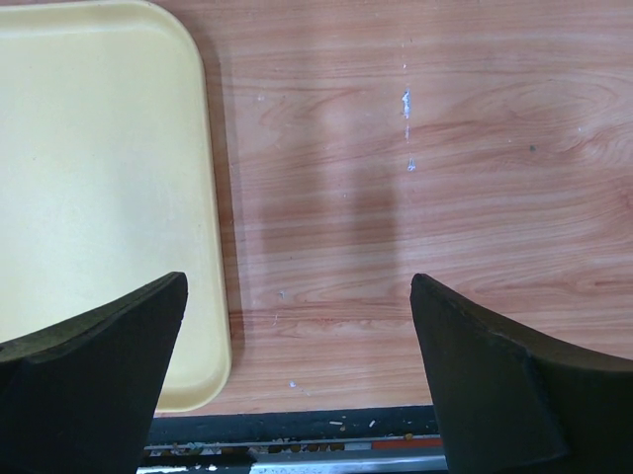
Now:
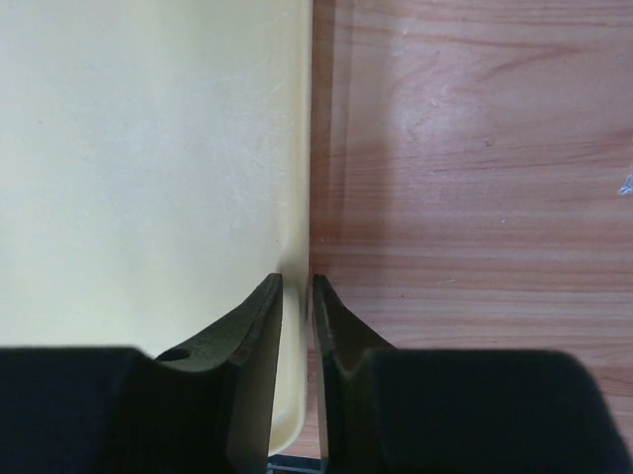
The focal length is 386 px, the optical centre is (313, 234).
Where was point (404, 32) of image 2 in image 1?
[263, 87]
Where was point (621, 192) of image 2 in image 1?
[409, 169]
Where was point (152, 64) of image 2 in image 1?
[112, 116]
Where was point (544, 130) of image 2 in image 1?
[355, 136]
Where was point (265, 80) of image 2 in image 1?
[183, 120]
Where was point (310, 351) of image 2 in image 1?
[233, 312]
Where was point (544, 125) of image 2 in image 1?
[354, 133]
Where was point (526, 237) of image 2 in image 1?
[361, 205]
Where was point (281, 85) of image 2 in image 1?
[193, 122]
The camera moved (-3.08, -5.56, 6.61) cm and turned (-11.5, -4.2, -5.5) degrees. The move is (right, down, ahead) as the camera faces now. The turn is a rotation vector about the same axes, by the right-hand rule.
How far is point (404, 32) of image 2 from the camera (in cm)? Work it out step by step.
In image 1: (263, 87)
Lens distortion: small
Without the rotation = (263, 87) rotated by (11.5, 4.2, 5.5) degrees = (308, -13)
Parallax in x = 308 - 404 = -96 px
Pixels from centre = 308 - 313 = -5 px
Depth = (focal length × move right - pixels from centre × move ahead) / parallax = (386 × (-3.08) - (-5) × 6.61) / (-96) = (-1188.88 - (-33.05)) / (-96) = -1155.83 / (-96) = 12.0 cm
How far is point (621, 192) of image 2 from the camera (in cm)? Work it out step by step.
In image 1: (409, 169)
Lens distortion: small
Without the rotation = (409, 169) rotated by (11.5, 4.2, 5.5) degrees = (456, 95)
Parallax in x = 456 - 621 = -165 px
Pixels from centre = 456 - 313 = 143 px
Depth = (focal length × move right - pixels from centre × move ahead) / parallax = (386 × (-3.08) - 143 × 6.61) / (-165) = (-1188.88 - 945.23) / (-165) = -2134.11 / (-165) = 12.9 cm
